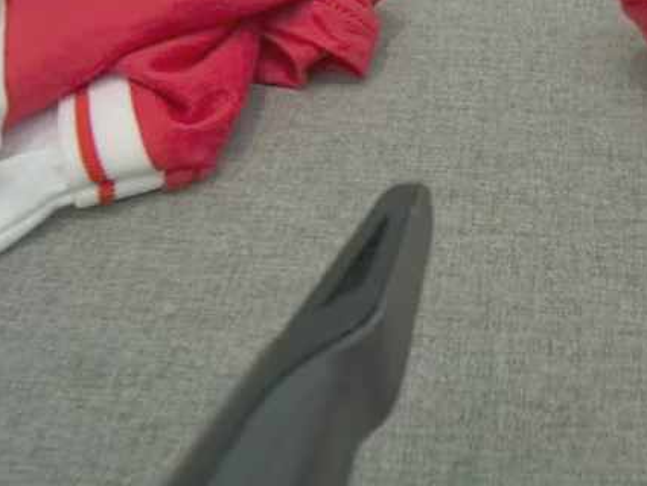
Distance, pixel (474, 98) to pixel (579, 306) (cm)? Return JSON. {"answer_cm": 7.5}
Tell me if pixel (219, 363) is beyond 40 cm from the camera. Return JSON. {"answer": false}
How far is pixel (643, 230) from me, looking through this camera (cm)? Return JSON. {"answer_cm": 17.0}
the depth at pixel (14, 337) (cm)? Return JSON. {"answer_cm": 18.6}
